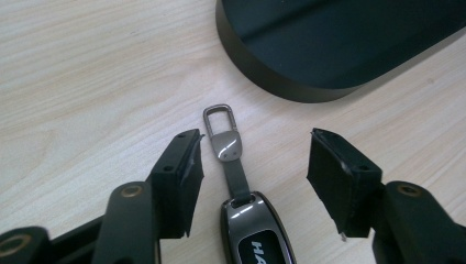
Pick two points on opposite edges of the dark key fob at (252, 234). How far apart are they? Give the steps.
Actual size ~ 3.6 cm
Edge pixels: (224, 244), (281, 224)
Size in the image = sqrt((281 - 224)**2 + (244 - 224)**2) = 60 px
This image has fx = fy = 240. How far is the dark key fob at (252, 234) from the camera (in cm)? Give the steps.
Distance from the camera = focal length * actual size / size in the image = 240 * 3.6 / 60 = 14.4 cm
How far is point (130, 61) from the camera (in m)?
0.176
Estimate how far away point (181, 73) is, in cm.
18.0
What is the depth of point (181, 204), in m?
0.074
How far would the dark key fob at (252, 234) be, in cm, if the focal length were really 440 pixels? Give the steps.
Distance from the camera = focal length * actual size / size in the image = 440 * 3.6 / 60 = 26.4 cm
